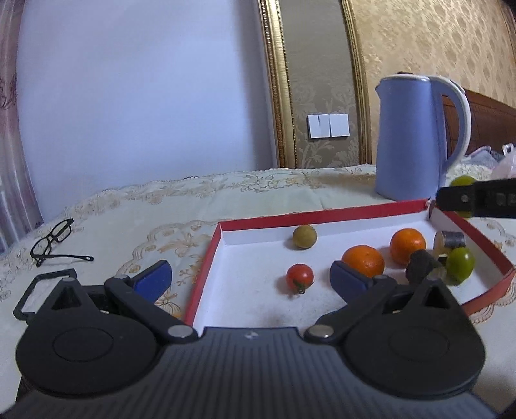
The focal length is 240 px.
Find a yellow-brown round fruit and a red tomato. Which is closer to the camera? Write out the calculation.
Yellow-brown round fruit: at (305, 236), depth ≈ 27.6 cm
Red tomato: at (300, 275), depth ≈ 20.9 cm
Depths: 20.9 < 27.6
Answer: red tomato
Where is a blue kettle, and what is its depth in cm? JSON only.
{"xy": [412, 160], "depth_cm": 34.1}
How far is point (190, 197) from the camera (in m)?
0.520
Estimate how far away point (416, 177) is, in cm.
34.7
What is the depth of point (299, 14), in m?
0.710
